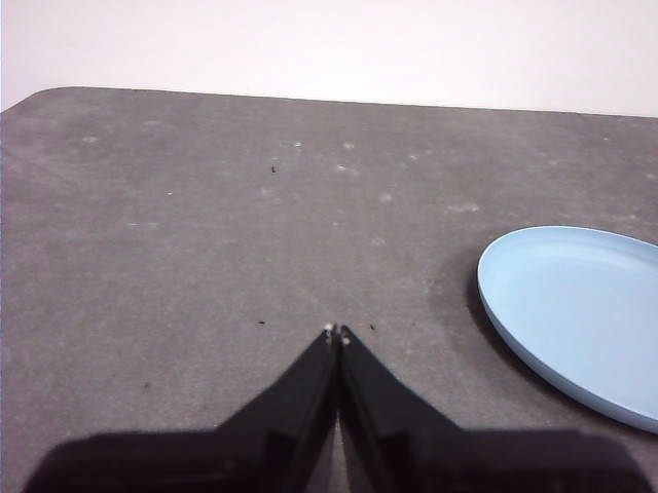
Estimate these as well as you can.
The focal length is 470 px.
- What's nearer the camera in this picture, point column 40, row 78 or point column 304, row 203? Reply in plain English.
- Closer: point column 304, row 203
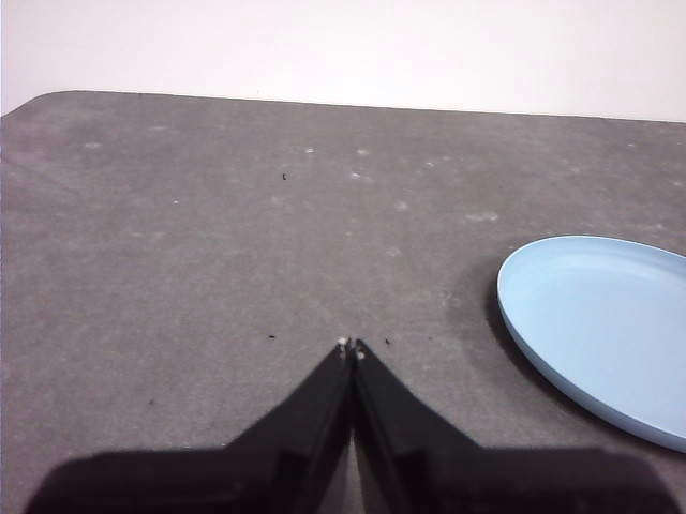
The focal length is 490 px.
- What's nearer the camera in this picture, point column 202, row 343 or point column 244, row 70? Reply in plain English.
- Closer: point column 202, row 343
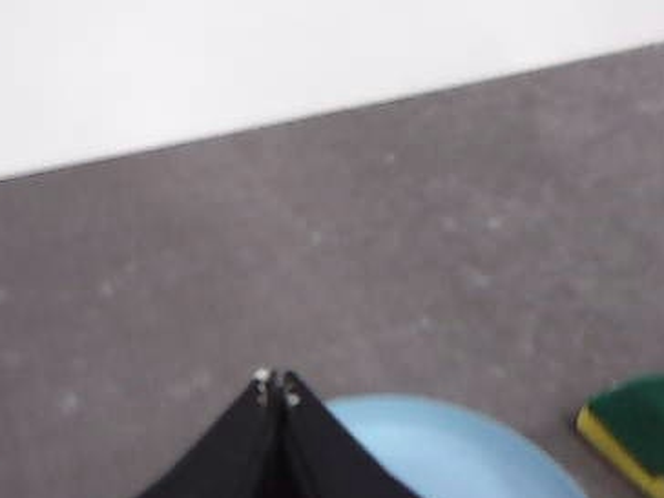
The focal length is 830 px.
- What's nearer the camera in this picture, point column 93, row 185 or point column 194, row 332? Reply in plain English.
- Closer: point column 194, row 332
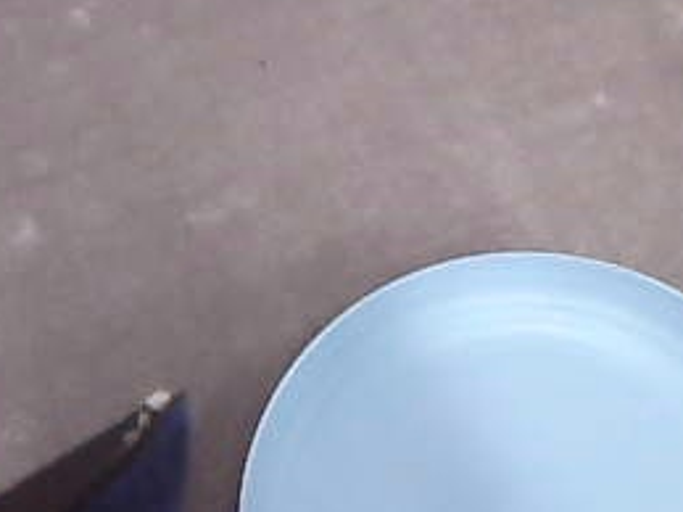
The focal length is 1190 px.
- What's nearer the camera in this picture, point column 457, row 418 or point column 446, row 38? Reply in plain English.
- Closer: point column 457, row 418
